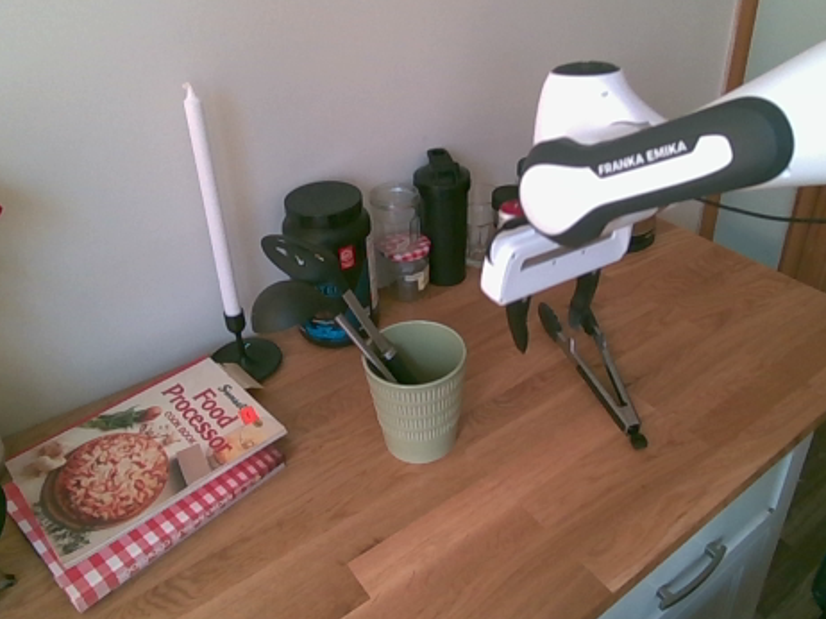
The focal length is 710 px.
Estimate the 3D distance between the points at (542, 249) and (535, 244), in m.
0.015
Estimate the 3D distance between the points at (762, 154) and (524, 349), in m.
0.442
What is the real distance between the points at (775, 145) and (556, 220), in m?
0.194
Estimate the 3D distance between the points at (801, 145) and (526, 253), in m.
0.338
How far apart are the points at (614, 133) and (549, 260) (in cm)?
19.3
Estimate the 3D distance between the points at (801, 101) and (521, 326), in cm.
43.8
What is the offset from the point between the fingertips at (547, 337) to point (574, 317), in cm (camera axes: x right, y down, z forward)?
3.5, -2.4, 0.9
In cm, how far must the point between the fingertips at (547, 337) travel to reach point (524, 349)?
4.7
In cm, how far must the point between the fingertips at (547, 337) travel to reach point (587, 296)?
7.2
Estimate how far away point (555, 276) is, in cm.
81.3
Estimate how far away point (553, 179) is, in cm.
60.8
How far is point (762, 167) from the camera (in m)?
0.482
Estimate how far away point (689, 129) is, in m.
0.510
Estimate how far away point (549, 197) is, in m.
0.612
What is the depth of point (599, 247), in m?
0.833
